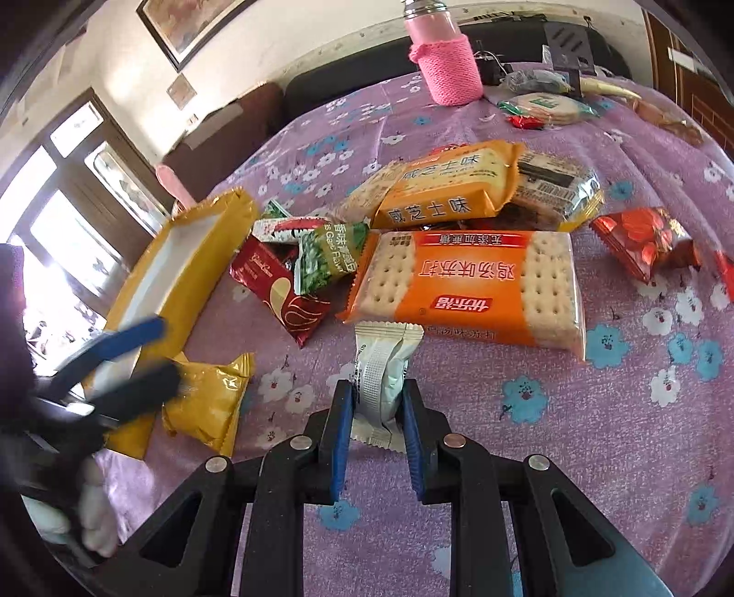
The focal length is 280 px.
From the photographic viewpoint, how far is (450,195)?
0.140 metres

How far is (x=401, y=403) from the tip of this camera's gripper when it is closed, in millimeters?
24

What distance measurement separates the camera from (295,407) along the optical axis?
14.9 centimetres

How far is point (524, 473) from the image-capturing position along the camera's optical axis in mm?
60

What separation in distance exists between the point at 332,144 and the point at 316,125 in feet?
0.807

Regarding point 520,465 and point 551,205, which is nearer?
point 520,465

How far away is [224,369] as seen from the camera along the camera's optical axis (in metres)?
0.153

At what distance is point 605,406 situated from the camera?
87mm

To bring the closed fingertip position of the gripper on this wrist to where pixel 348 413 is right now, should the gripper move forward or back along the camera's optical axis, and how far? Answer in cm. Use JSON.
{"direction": "back", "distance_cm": 3.3}

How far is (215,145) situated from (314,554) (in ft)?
5.398

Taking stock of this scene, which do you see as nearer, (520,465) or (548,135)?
(520,465)

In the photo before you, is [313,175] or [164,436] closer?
[164,436]

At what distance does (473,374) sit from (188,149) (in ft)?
5.059

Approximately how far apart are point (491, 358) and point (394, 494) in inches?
2.99

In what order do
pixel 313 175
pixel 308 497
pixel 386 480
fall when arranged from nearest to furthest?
pixel 308 497 < pixel 386 480 < pixel 313 175

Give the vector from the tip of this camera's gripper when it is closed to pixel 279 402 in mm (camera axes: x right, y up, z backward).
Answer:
(-57, -14, -25)

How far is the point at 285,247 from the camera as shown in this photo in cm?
21.7

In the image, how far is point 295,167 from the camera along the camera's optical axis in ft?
1.079

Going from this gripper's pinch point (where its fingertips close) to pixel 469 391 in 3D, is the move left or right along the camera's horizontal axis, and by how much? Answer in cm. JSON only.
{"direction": "right", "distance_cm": 4.2}

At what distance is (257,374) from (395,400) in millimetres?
107

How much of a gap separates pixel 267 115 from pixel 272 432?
1.863 m

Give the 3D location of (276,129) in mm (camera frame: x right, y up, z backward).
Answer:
(-616, 1169, -1419)

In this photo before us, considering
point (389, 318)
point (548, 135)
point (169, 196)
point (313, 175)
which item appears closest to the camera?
point (389, 318)

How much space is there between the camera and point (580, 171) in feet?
0.440

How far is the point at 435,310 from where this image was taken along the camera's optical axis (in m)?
0.125

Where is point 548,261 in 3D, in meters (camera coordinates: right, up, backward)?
(0.082, 0.025, -0.113)

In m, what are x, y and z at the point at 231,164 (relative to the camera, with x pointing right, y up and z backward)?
(-0.780, 0.827, -1.237)
